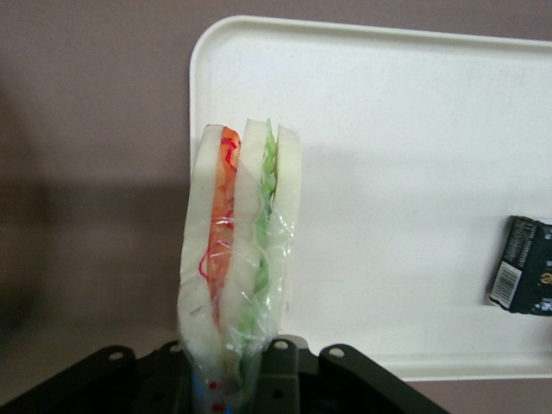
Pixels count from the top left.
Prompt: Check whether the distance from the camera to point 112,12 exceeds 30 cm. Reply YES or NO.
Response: NO

